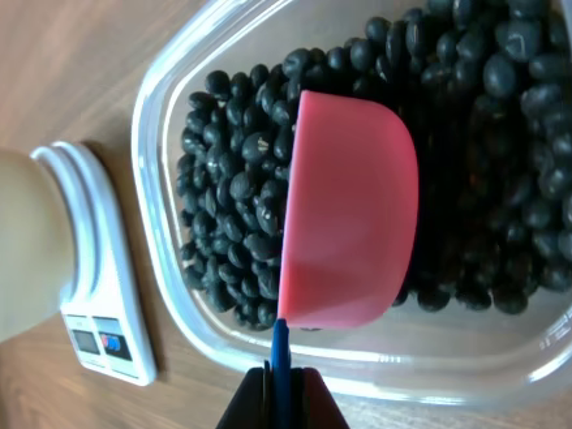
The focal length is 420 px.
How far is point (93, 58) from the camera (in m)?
0.349
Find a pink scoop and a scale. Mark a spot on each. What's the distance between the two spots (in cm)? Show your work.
Pink scoop: pixel (355, 191), depth: about 10.9 cm
Scale: pixel (102, 312), depth: about 36.8 cm
Gap in the image plane: about 19.4 cm
Depth gap = 36.8 - 10.9 = 25.9 cm
Total distance = sqrt(gap in the image plane^2 + depth gap^2) = sqrt(19.4^2 + 25.9^2) = 32.4 cm
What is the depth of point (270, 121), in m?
0.144
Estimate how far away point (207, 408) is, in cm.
31.6
